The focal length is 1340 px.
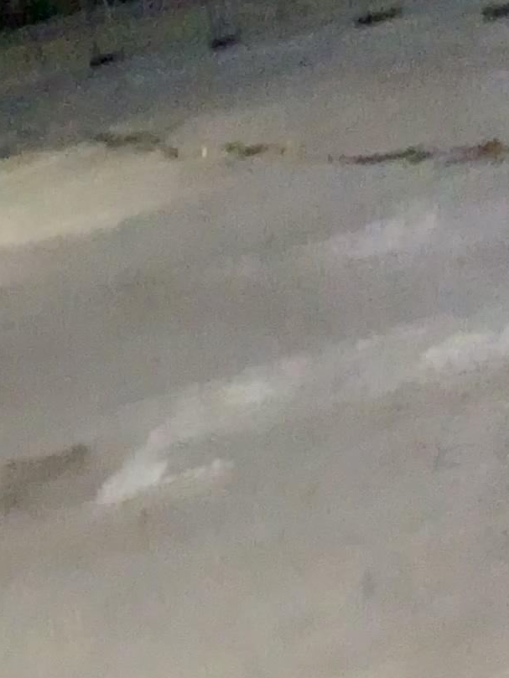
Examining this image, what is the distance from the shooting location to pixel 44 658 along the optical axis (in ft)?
10.4

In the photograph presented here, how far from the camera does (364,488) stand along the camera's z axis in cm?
384

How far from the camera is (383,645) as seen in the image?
9.49 ft

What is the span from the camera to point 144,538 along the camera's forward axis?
12.5 ft
